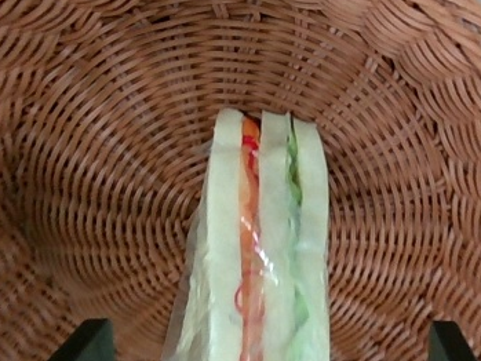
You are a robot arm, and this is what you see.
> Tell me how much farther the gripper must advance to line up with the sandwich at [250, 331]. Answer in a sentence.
Along the gripper's pointing direction, the sandwich at [250, 331] lies ahead of the fingertips by 2.7cm.
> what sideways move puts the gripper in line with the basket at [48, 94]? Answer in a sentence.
The side-to-side move that centers the gripper on the basket at [48, 94] is 11.3cm left.
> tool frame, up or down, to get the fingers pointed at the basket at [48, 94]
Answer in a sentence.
For pointing at the basket at [48, 94], the required vertical shift in gripper coordinates is up.
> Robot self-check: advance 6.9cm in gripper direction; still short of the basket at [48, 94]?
yes
